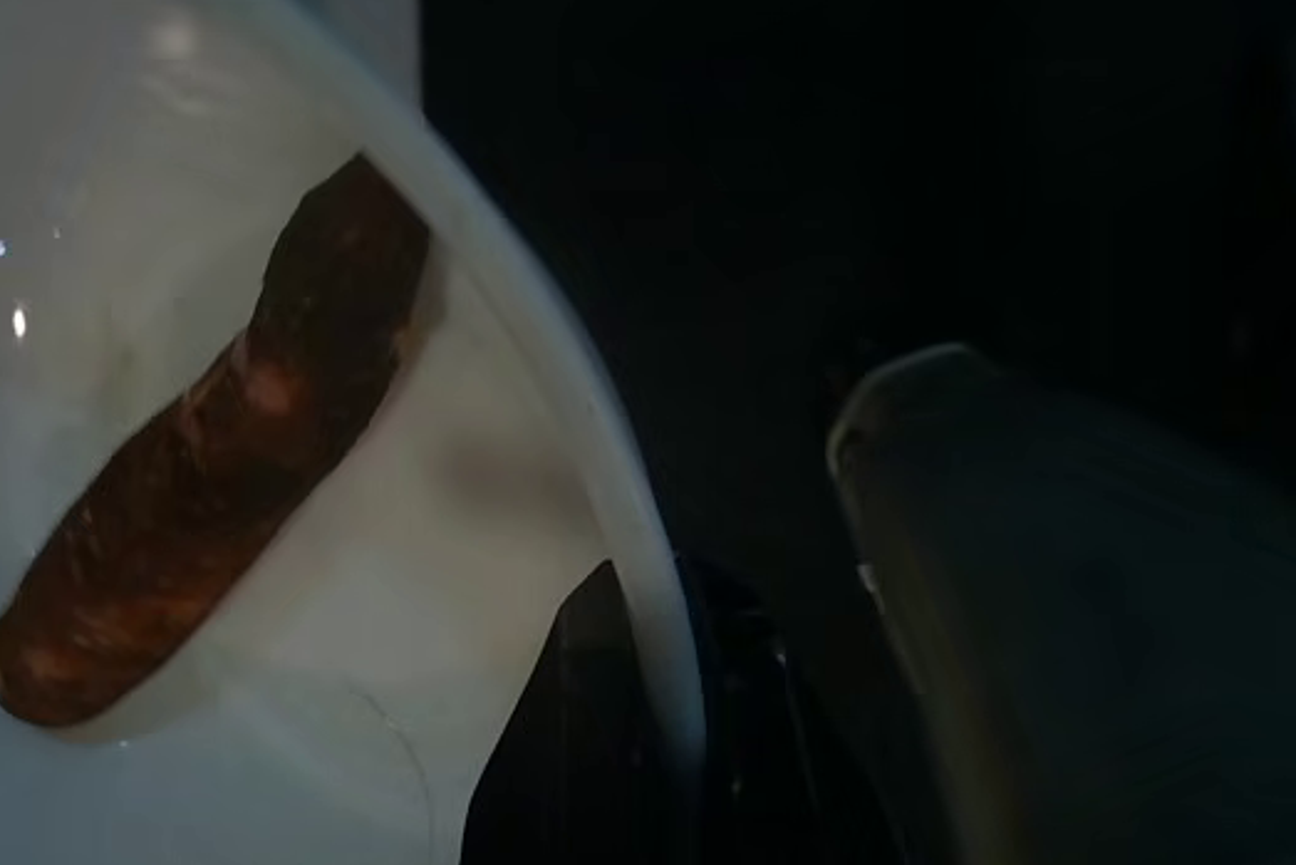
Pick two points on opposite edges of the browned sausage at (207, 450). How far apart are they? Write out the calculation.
Real span ≈ 2.1 cm
Endpoints: (159, 414), (292, 514)
Span in the image = √((292 - 159)² + (514 - 414)²) = 166 px
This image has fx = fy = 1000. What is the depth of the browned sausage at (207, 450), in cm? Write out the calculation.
Distance = focal length × real span / span in the image = 1000 × 2.1 / 166 = 12.7 cm
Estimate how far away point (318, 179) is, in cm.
11.4
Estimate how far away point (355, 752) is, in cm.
14.9
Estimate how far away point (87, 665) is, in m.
0.146
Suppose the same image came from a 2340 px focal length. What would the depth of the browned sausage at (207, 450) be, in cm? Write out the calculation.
Distance = focal length × real span / span in the image = 2340 × 2.1 / 166 = 29.6 cm
